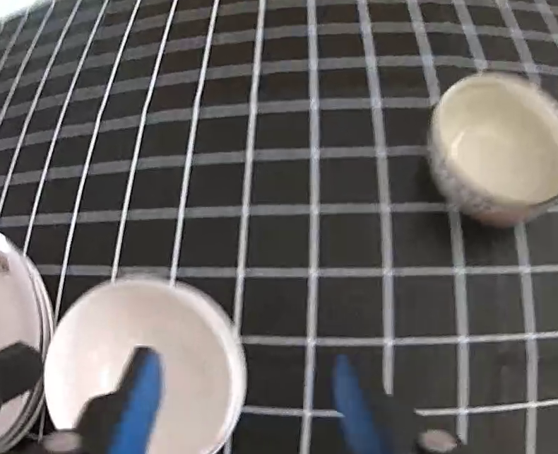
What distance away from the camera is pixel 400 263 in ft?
0.932

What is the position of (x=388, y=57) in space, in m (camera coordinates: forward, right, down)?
(0.353, 0.098, -0.149)

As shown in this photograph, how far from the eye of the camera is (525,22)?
1.153ft

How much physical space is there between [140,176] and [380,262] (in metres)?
0.204

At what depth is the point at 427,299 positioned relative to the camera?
27.2 cm

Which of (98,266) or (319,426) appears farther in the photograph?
(98,266)

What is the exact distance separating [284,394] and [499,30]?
1.241 feet

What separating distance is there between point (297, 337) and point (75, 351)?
0.144 metres

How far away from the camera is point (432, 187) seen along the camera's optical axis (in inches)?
11.85

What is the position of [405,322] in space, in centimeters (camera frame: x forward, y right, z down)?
(26.8, 8.3, 6.2)

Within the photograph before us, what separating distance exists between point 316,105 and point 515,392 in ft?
0.864

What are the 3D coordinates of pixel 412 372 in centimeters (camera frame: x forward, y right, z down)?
(25.5, 8.7, 9.1)

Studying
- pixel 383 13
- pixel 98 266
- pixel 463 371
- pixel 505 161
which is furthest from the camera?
pixel 383 13

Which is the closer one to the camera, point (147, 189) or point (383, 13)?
point (147, 189)

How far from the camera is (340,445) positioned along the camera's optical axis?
0.244 meters

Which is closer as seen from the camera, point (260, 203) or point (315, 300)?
point (315, 300)

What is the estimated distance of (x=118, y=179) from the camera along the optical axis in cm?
34.7

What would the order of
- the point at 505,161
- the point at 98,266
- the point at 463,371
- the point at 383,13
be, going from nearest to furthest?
the point at 463,371 < the point at 505,161 < the point at 98,266 < the point at 383,13

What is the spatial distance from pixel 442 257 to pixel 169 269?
0.195 m

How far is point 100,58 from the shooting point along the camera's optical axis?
415 millimetres

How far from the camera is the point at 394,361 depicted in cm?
26.0

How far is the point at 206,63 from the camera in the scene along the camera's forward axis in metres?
0.383

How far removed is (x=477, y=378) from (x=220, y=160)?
24.9 cm
